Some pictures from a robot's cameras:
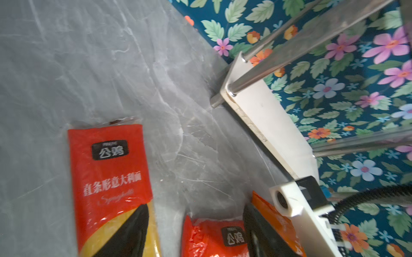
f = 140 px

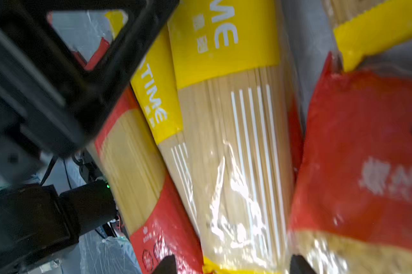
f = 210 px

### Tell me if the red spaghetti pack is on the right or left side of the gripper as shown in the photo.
right

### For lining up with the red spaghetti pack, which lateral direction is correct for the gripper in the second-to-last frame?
left

